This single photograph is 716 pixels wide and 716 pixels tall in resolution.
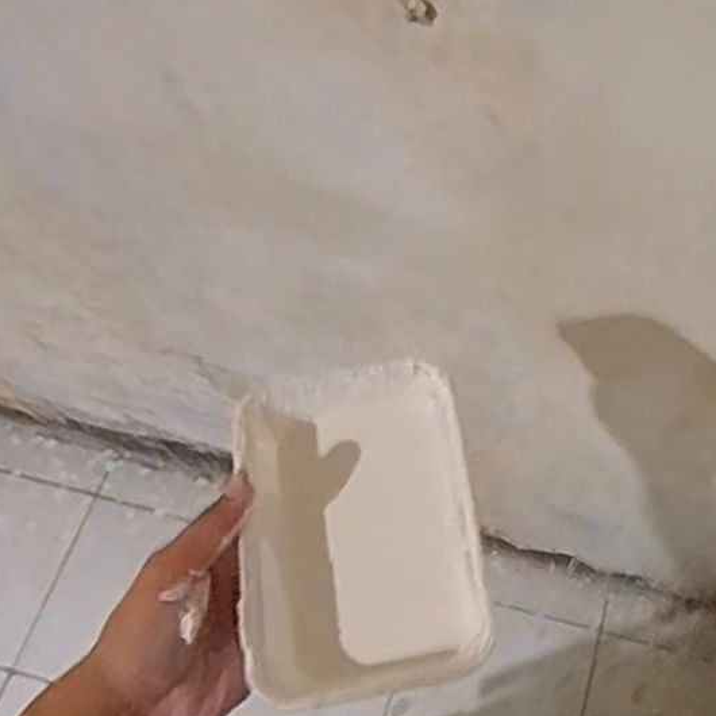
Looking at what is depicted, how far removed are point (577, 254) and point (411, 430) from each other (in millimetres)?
217

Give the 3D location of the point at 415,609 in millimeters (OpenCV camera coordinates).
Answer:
(31, 130, 435)

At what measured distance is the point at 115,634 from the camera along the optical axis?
43.0 cm

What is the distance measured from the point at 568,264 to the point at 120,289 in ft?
1.814

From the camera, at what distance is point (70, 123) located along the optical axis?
771 millimetres

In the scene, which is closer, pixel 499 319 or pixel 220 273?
pixel 499 319

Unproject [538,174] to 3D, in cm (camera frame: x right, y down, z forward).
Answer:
(11.9, -11.9, 54.5)

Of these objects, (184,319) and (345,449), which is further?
(184,319)

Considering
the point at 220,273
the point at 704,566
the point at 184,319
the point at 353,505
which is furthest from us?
the point at 704,566

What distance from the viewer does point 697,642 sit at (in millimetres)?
1281

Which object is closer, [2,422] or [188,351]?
[188,351]

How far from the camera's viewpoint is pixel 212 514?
0.438 metres

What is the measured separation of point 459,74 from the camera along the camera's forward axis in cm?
48.4

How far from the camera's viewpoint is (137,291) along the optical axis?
3.231ft

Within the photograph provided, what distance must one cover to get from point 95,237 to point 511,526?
75.7 cm

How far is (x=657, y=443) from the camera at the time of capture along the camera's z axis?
32.13 inches

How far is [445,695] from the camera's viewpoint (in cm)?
133.6

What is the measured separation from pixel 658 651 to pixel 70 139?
1102 mm

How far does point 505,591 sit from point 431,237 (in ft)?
2.974

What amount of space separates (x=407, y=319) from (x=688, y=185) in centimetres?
31.1

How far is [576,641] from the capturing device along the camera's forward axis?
1.343m

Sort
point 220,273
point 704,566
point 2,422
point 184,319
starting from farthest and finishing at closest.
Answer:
point 2,422 > point 704,566 > point 184,319 > point 220,273

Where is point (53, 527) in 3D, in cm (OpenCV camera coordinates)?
(-52.0, 30.3, 162.3)
